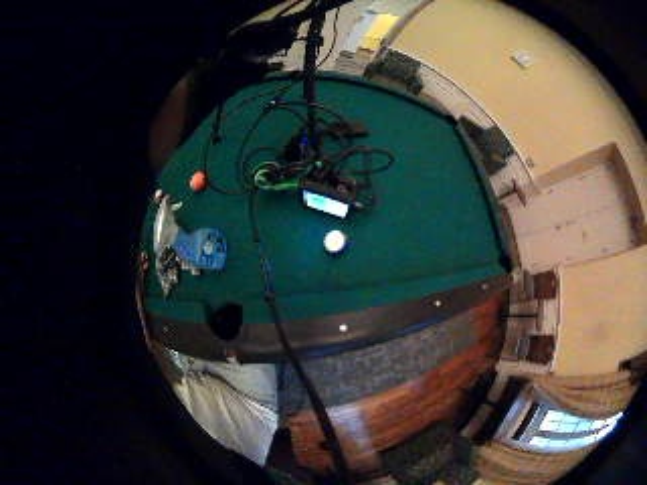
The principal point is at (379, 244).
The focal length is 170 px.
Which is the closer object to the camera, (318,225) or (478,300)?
(318,225)

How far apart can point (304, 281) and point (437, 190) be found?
1.882 feet

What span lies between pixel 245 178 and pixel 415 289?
1.849ft

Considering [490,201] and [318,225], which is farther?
[490,201]

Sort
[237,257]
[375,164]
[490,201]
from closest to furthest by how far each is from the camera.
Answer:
1. [237,257]
2. [375,164]
3. [490,201]

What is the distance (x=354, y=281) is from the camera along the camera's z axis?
0.408 m

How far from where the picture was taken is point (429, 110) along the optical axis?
803 millimetres

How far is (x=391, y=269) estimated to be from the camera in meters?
0.459

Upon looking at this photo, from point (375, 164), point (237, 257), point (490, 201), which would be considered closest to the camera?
point (237, 257)

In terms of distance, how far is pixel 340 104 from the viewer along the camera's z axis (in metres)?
0.548

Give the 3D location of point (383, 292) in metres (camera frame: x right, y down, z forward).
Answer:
(0.008, 0.113, 0.387)

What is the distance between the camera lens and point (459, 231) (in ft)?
2.030

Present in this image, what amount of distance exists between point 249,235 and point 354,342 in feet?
1.193

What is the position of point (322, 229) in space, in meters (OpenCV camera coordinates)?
(-0.145, -0.039, 0.404)

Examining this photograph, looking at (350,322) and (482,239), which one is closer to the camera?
(350,322)

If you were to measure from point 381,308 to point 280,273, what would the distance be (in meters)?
0.257

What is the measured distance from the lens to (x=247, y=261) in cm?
30.3

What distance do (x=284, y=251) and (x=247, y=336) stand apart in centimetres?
22.9

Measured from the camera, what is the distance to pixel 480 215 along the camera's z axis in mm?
719

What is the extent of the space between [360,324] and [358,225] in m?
0.257

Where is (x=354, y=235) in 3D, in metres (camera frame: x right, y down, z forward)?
(-0.066, -0.025, 0.437)

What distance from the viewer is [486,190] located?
2.493ft

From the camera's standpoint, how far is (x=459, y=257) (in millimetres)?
586
